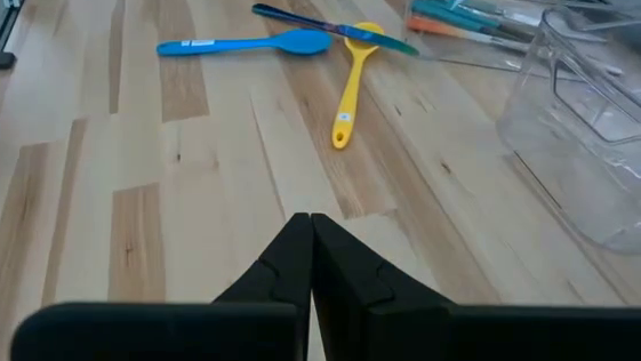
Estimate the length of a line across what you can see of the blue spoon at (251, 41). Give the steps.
Physical span: about 19.3 cm
Endpoints: (163, 42), (330, 41)
Span in the image = sqrt((330 - 163)^2 + (42 - 41)^2) = 167 px
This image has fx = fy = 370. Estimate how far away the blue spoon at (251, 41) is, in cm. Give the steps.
Depth = focal length * physical span / span in the image = 370 * 19.3 / 167 = 42.8 cm
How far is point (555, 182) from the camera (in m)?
0.308
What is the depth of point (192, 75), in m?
0.409
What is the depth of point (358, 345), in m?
0.063
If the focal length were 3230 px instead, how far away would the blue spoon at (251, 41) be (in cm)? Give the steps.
Depth = focal length * physical span / span in the image = 3230 * 19.3 / 167 = 373.3 cm
